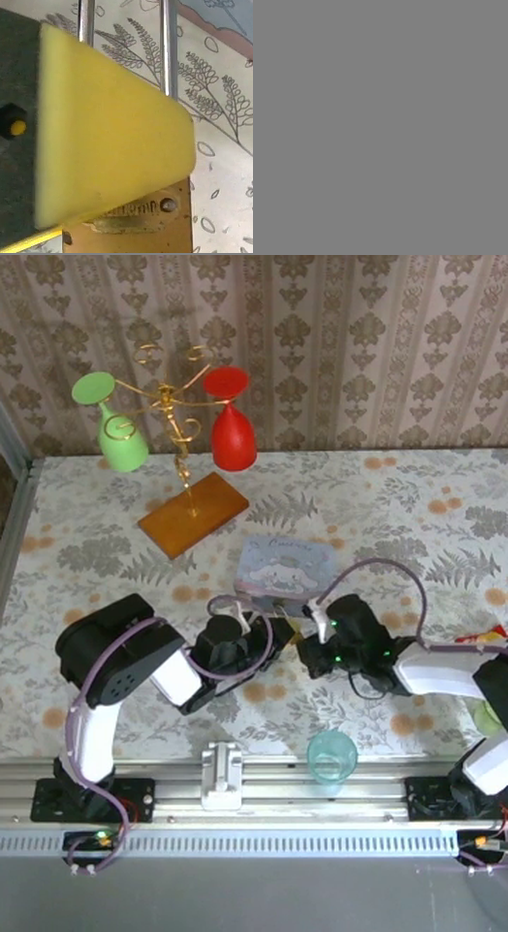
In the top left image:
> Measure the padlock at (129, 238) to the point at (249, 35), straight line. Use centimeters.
Roughly 6.9 centimeters.
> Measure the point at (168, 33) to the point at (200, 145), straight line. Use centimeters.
Roughly 4.3 centimeters.
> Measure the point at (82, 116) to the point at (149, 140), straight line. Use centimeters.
Roughly 1.6 centimeters.
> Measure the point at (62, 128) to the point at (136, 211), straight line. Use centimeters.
Roughly 3.0 centimeters.
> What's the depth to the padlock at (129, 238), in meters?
That's 0.082 meters.
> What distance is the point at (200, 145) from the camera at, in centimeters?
It's roughly 12.1 centimeters from the lens.
